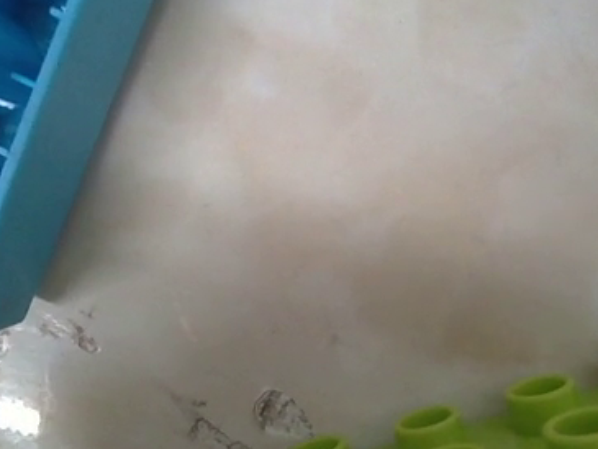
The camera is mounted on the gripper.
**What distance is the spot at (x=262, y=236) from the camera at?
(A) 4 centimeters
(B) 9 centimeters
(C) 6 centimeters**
(B) 9 centimeters

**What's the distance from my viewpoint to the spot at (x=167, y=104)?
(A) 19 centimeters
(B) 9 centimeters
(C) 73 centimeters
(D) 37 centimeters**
(B) 9 centimeters

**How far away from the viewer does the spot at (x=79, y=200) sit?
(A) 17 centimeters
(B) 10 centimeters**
(B) 10 centimeters

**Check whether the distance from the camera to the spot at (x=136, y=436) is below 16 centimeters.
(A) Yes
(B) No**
(A) Yes

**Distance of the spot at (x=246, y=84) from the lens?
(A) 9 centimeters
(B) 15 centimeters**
(A) 9 centimeters

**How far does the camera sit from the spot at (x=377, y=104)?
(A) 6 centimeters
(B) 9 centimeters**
(B) 9 centimeters

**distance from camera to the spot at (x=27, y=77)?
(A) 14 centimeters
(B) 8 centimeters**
(B) 8 centimeters

